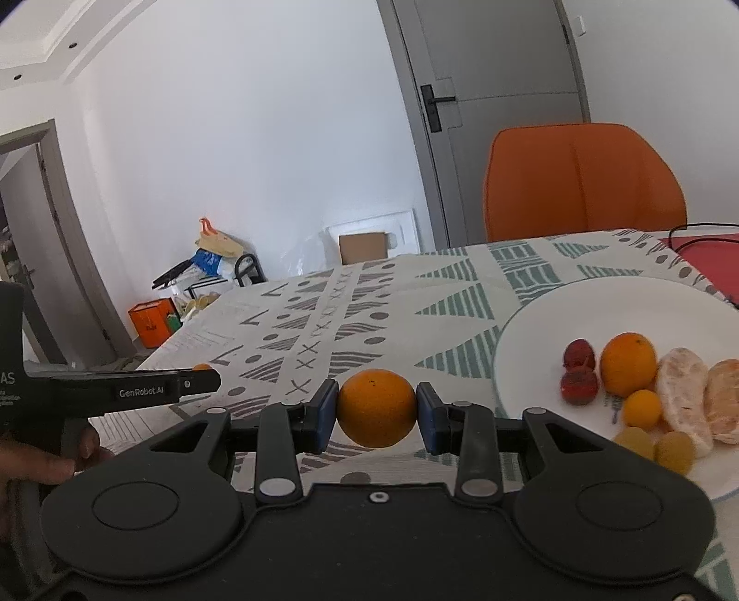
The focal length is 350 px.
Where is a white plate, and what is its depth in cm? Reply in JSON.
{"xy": [673, 314], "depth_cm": 19.5}
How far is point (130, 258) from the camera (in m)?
2.071
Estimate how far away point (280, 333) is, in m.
0.378
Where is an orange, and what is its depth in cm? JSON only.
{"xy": [375, 405], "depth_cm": 11.6}
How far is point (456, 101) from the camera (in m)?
1.362
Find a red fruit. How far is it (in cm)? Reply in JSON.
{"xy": [578, 384], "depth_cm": 18.0}
